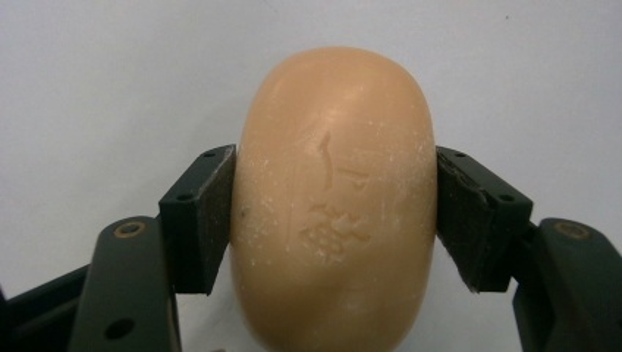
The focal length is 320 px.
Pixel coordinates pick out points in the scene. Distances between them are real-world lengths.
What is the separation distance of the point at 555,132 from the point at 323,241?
0.126 m

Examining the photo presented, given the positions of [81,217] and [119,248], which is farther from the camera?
[81,217]

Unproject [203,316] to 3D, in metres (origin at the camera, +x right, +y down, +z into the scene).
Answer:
(-0.042, 0.055, 0.124)

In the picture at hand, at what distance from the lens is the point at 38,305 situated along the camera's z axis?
0.205 feet

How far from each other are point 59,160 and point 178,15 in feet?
0.270

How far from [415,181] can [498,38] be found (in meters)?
0.109

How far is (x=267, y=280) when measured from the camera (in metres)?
0.076

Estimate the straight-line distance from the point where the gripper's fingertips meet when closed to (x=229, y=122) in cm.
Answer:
5.3

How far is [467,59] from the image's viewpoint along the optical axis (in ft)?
0.469

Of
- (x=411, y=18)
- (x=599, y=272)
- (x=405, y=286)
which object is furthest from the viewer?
(x=411, y=18)

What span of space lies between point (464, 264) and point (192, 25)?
5.72 inches

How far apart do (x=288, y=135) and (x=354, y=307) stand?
0.044m

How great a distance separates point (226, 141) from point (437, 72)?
0.098 m

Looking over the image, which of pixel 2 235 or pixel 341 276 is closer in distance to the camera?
pixel 341 276

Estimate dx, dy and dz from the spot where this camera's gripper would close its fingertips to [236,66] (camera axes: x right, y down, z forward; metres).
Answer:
(-0.038, -0.044, 0.034)

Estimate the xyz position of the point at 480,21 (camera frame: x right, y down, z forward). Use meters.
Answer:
(0.078, -0.072, 0.146)

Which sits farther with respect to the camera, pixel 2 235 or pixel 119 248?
pixel 2 235

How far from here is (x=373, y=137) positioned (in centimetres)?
7.7

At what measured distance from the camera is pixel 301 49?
0.469ft

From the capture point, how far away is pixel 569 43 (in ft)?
0.474

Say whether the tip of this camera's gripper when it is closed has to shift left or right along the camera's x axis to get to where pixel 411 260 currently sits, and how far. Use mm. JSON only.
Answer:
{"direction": "right", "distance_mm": 20}

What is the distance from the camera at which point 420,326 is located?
0.124m

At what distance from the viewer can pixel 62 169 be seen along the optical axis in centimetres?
13.3

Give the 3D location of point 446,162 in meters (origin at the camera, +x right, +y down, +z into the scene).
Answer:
(0.039, -0.004, 0.091)

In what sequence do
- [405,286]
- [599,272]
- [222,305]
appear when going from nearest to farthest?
1. [599,272]
2. [405,286]
3. [222,305]

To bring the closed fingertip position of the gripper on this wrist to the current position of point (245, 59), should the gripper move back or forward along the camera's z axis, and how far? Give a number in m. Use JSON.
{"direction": "forward", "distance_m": 0.034}

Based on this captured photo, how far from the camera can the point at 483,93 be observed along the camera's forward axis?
0.140 m
